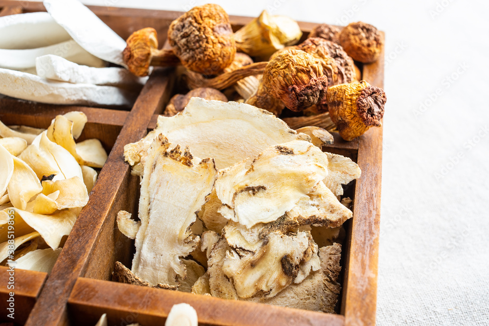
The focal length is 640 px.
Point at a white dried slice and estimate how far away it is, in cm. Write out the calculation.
Position in the image: (218, 131)
Opposite edges: (124, 147), (309, 137)
Span in pixels = sqrt((309 - 124)^2 + (147 - 137)^2) = 185 px
Real span ≈ 6.0 cm
Distance = focal length * real span / span in pixels = 640 * 6.0 / 185 = 20.8 cm
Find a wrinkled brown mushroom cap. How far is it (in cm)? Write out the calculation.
Position in the image: (203, 39)
Opposite edges: (189, 10), (219, 72)
Span in pixels = sqrt((219 - 189)^2 + (72 - 10)^2) = 69 px
Real span ≈ 2.5 cm
Distance = focal length * real span / span in pixels = 640 * 2.5 / 69 = 23.2 cm
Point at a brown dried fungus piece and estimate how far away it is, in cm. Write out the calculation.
Position in the image: (185, 98)
Opposite edges: (165, 109), (219, 91)
Span in pixels = sqrt((219 - 165)^2 + (109 - 91)^2) = 57 px
Real span ≈ 2.1 cm
Distance = focal length * real span / span in pixels = 640 * 2.1 / 57 = 23.6 cm
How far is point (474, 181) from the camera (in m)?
0.279
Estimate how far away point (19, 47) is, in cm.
24.9
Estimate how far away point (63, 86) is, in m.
0.232
